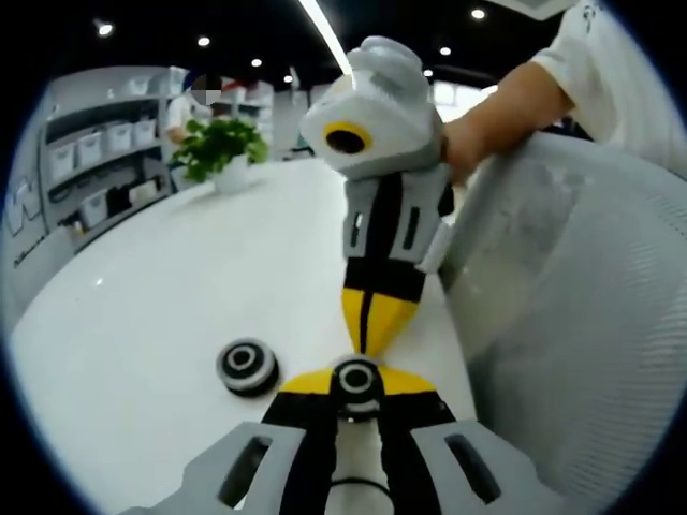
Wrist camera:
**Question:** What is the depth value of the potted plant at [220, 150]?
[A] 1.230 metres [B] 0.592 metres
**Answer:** [B] 0.592 metres

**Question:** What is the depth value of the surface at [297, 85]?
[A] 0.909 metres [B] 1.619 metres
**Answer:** [B] 1.619 metres

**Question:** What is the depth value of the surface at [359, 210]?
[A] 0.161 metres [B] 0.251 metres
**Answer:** [A] 0.161 metres

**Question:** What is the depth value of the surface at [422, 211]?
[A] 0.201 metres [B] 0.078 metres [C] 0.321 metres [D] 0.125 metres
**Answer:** [D] 0.125 metres

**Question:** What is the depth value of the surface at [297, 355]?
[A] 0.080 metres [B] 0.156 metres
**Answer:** [B] 0.156 metres

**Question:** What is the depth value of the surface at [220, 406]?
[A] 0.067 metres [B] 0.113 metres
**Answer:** [B] 0.113 metres

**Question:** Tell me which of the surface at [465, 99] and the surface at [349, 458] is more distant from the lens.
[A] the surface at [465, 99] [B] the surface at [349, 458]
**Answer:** [A] the surface at [465, 99]

